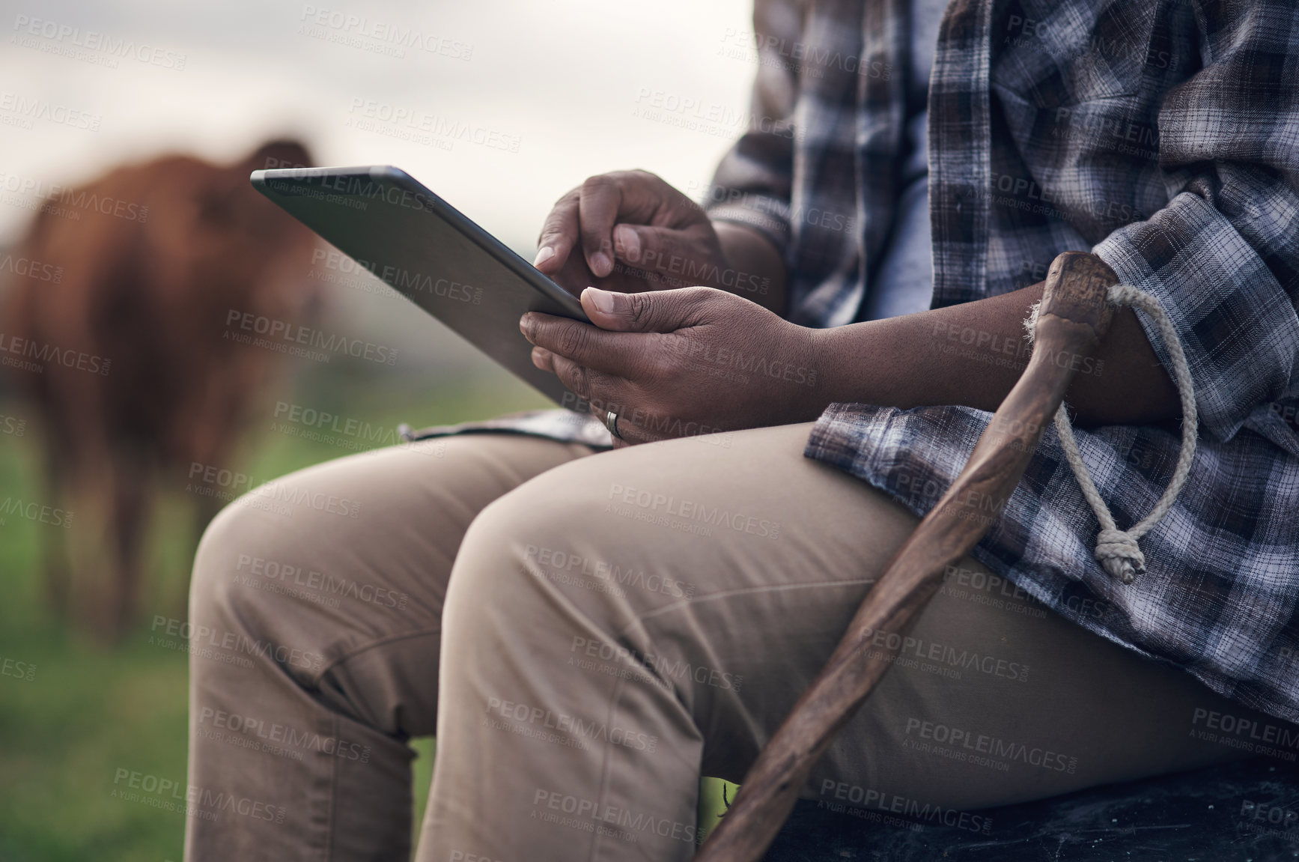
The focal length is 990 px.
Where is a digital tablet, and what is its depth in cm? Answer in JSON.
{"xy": [427, 256], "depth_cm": 59.7}
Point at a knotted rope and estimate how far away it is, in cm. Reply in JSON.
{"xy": [1109, 535], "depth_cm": 50.1}
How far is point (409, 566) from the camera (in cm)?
70.5
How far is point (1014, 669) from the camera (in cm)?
51.5
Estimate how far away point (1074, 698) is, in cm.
52.6
